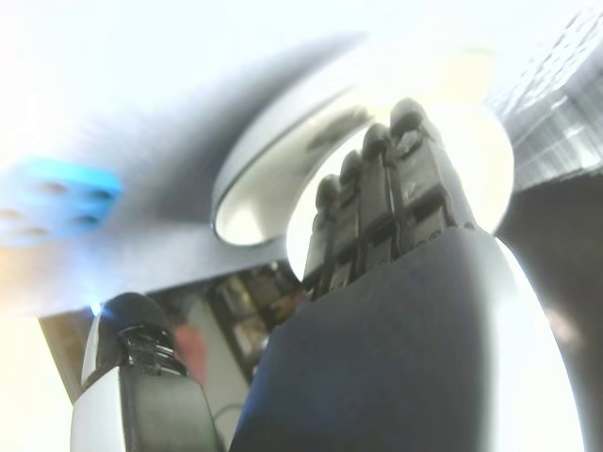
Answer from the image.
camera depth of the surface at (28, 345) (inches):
14.2
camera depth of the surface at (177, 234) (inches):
9.9
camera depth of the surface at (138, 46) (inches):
4.0
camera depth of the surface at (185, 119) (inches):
5.6
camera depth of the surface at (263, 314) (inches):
112.3
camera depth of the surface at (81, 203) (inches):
5.7
